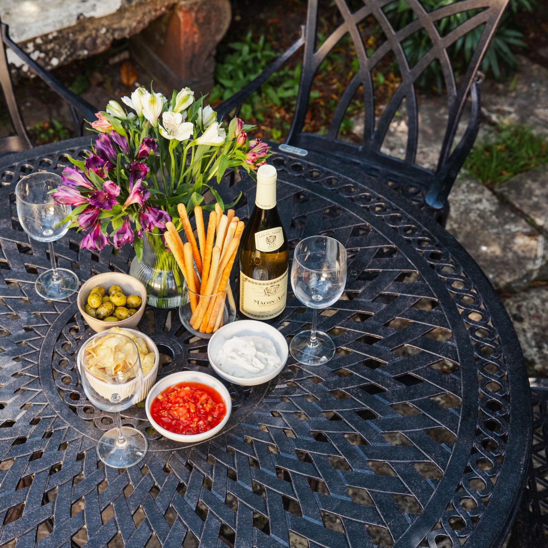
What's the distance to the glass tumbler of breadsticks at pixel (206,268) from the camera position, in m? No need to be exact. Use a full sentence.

The glass tumbler of breadsticks at pixel (206,268) sits 1.50 m from the camera.

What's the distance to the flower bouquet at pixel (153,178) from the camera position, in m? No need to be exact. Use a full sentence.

The flower bouquet at pixel (153,178) sits 1.48 m from the camera.

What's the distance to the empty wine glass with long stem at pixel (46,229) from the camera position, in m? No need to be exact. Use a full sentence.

The empty wine glass with long stem at pixel (46,229) sits 1.59 m from the camera.

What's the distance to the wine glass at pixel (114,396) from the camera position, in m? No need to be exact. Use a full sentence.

The wine glass at pixel (114,396) sits 1.34 m from the camera.

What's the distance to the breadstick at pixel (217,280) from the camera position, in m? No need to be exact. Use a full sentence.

The breadstick at pixel (217,280) sits 1.52 m from the camera.

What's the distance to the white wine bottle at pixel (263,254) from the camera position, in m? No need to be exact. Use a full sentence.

The white wine bottle at pixel (263,254) sits 1.59 m from the camera.

